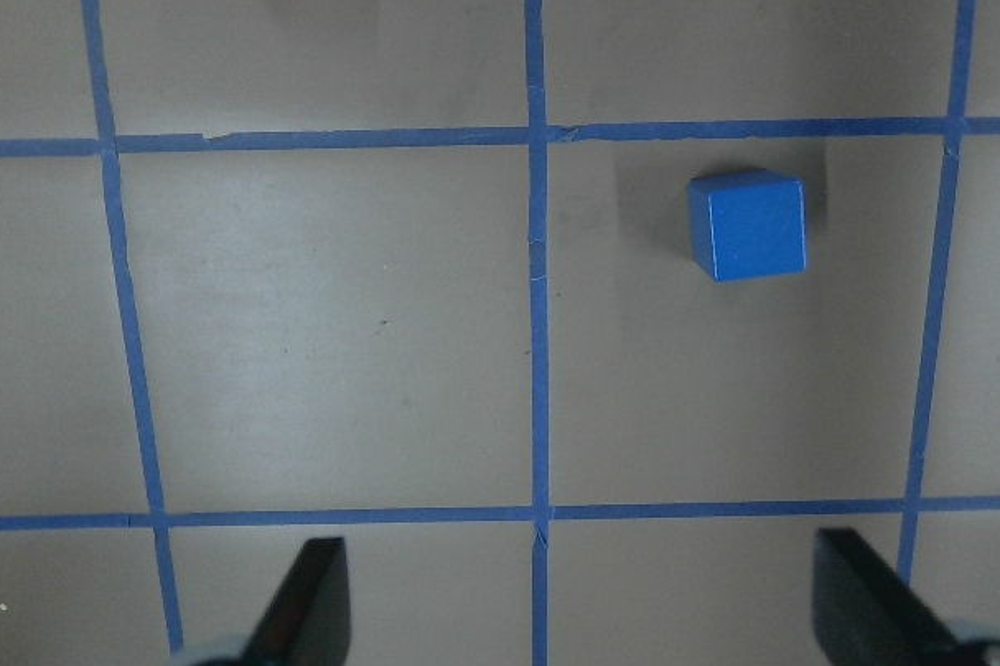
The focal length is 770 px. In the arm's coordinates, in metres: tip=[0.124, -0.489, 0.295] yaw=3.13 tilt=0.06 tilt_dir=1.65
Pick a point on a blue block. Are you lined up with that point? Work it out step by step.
Blue block: at (748, 215)
Spot straight below the gripper: (539, 290)
Error right in the image ≈ 0.107 m
Error up in the image ≈ 0.046 m
Image right, in the arm's axes = (cos(yaw), sin(yaw)) = (cos(3.13), sin(3.13)) = (-1.000, 0.012)
Image up, in the arm's axes = (-sin(yaw), cos(yaw)) = (-0.012, -1.000)
Move = error right · image right + error up · image up = 0.107 · (-1.000, 0.012) + 0.046 · (-0.012, -1.000) = (-0.108, -0.045) m
Target = tip + move = (0.124, -0.489) + (-0.108, -0.045) = (0.016, -0.534) m
Distance to move = √((-0.108)² + (-0.045)²) = 0.117 m
Lined up (within 0.02 m)? 0.117 ≥ 0.02, so no
